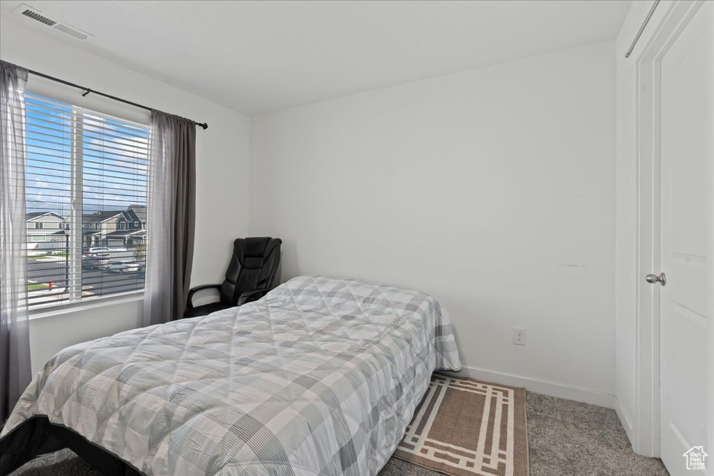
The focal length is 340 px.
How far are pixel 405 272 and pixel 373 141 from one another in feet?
4.06

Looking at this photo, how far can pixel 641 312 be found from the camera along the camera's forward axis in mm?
1784

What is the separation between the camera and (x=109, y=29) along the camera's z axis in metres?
2.17

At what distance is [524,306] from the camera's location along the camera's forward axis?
252 centimetres

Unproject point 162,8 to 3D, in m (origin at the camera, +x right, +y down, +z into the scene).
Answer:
(-1.14, -1.35, 1.97)

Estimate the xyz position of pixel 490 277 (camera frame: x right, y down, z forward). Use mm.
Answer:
(1049, 307, 2637)

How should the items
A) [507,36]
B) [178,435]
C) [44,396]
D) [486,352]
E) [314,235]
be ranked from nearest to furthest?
[178,435], [44,396], [507,36], [486,352], [314,235]

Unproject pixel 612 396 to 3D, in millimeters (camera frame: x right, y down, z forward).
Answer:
(1720, 1065, 2260)

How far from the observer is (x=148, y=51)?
2.44 metres

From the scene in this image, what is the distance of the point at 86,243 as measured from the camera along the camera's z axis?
2.51m

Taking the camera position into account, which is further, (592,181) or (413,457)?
(592,181)

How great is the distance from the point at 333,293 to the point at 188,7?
2.13 m

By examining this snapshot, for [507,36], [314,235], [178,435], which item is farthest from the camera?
[314,235]

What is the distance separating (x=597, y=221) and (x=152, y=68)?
11.6 feet

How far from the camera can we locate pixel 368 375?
1.57 m

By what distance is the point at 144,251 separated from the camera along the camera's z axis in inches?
112

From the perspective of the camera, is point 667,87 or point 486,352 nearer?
point 667,87

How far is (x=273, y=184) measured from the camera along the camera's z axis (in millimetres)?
3711

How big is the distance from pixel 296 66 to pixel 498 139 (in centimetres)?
168

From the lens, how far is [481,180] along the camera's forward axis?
2.66 metres

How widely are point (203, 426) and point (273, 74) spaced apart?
264cm

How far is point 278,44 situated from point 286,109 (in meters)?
1.29

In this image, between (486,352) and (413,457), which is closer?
(413,457)
